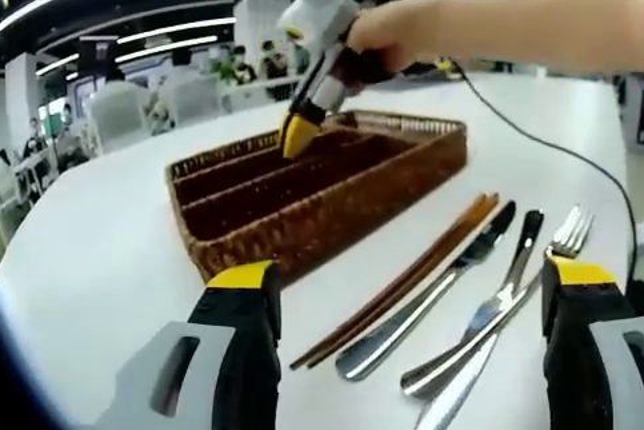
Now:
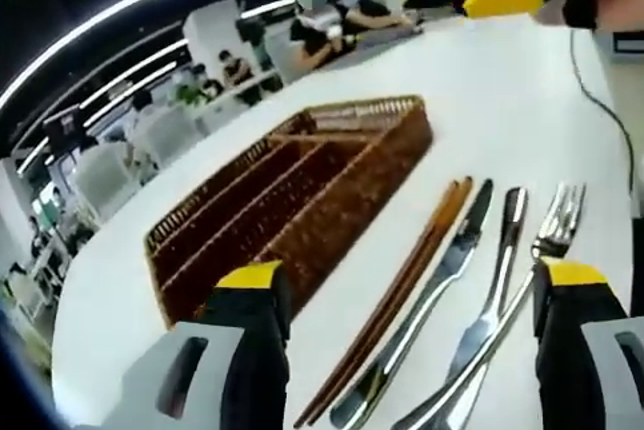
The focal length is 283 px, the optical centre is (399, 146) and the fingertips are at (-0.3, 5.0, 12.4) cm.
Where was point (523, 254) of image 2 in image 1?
[536, 258]
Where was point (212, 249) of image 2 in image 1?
[238, 193]
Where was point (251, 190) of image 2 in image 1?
[290, 157]
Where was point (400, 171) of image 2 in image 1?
[435, 177]
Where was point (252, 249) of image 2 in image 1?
[279, 205]
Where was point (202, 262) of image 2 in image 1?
[225, 201]
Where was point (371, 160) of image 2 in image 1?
[416, 159]
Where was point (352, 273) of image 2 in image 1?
[381, 243]
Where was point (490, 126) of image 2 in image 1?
[518, 163]
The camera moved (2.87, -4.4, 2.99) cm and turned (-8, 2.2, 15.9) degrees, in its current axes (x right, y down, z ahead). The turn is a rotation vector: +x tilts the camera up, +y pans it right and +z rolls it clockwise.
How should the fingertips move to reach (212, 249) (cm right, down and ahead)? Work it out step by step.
In image 1: (238, 193)
Lens distortion: too large to triangulate
Depth ≈ 20.0 cm
Right of the camera ≈ -16.7 cm
Down from the camera ≈ 9.2 cm
From the fingertips = (right, down, depth) - fingertips = (-16.7, 9.2, 20.0) - (-0.3, 5.0, 12.4) = (-16.4, 4.2, 7.6) cm
Would closing now pinch that exact spot? no
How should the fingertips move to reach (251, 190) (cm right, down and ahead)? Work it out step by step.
In image 1: (290, 157)
Lens distortion: large, but it has little effect on this depth
With the camera's turn undone = (290, 157) rotated by (8, -2.2, -15.9) degrees = (280, 149)
Shift in y = 149 - 190 = -41 px
Pixels from centre = 149 - 146 = 3 px
Depth = (focal length * move down - pixels from centre * move ahead) / shift = (283 * (-4.4) - 3 * 2.99) / (-41) = (-1245.2 - 8.97) / (-41) = -1254.17 / (-41) = 30.6 cm
Right of the camera ≈ -17.9 cm
Down from the camera ≈ 5.4 cm
From the fingertips = (right, down, depth) - fingertips = (-17.9, 5.4, 30.6) - (-0.3, 5.0, 12.4) = (-17.6, 0.4, 18.2) cm
Would closing now pinch that exact spot? no
